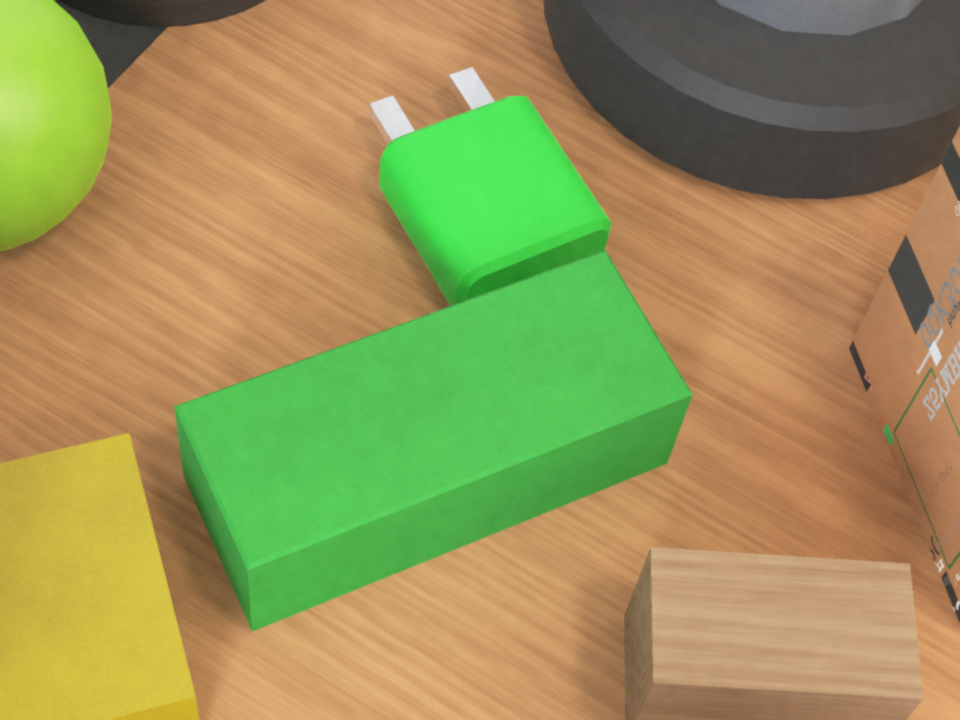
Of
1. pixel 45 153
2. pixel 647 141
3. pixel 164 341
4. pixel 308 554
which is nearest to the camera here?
pixel 308 554

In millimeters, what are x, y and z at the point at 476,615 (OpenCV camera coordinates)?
(-1, 55, 385)

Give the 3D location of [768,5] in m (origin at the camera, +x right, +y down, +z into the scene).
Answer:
(0.068, -0.084, 0.426)

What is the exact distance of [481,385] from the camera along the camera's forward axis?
375 millimetres

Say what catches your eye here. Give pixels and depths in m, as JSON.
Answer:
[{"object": "plug", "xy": [486, 192], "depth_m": 0.416}]

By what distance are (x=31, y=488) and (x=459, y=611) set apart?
9.3cm

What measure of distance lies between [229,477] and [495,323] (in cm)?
6.6

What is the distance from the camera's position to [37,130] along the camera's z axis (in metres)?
0.382

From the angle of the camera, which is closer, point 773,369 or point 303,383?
point 303,383

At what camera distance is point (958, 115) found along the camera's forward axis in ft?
1.421

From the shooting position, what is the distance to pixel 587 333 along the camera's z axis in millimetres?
384

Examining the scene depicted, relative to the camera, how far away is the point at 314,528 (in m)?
0.355

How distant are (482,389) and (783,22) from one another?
0.124 m

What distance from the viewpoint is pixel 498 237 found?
409mm

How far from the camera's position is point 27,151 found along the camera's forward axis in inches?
15.06

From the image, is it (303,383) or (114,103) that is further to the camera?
(114,103)

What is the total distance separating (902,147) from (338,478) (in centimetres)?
16.6

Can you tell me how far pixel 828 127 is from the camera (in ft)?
1.380
